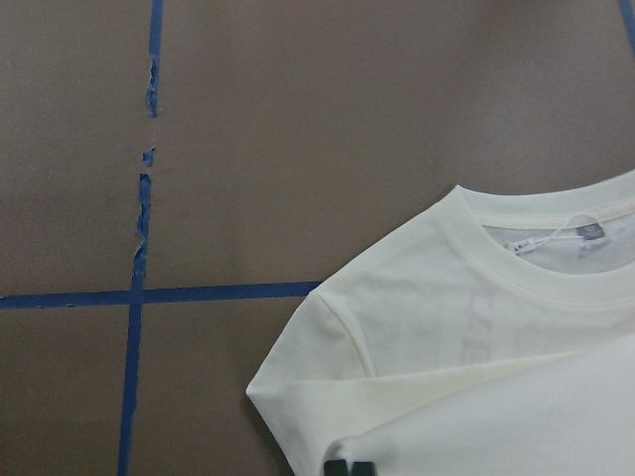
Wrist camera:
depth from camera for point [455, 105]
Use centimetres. I'd estimate 36.0cm.
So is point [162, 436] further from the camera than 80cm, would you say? No
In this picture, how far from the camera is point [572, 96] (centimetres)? Roughly 35.8cm.
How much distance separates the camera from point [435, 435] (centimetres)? 23.1cm from the camera.
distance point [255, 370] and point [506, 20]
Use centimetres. Close to 34.1cm.
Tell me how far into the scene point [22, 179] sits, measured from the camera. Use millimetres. Maybe 360mm.
